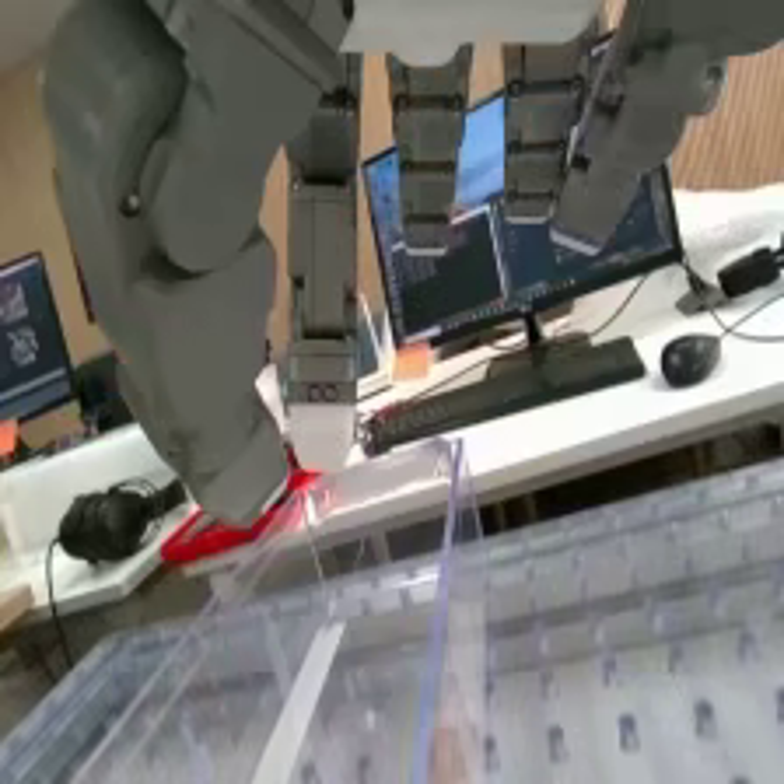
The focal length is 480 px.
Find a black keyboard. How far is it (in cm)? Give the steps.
Pixel: (558, 372)
Edges: (369, 426), (635, 350)
Size in pixels = sqrt((635 - 369)**2 + (426 - 350)**2) = 277 px
Actual size ~ 45.8 cm
Distance = focal length * actual size / size in pixels = 480 * 45.8 / 277 = 79.4 cm
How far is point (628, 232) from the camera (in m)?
0.853
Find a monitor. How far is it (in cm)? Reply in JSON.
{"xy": [36, 379], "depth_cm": 132.6}
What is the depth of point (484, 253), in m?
0.944
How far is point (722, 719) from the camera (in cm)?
16.1
